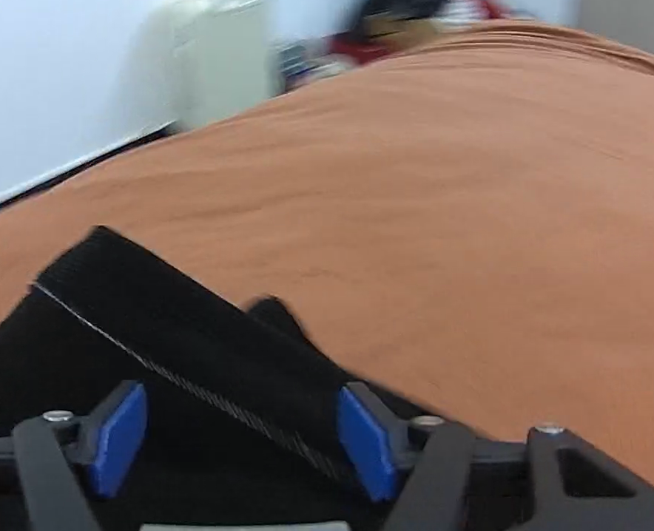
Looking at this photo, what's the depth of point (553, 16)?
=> Approximately 145.7 inches
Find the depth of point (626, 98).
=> Approximately 34.6 inches
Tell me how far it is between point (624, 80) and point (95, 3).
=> Approximately 60.7 inches
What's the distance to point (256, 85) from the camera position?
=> Approximately 78.3 inches
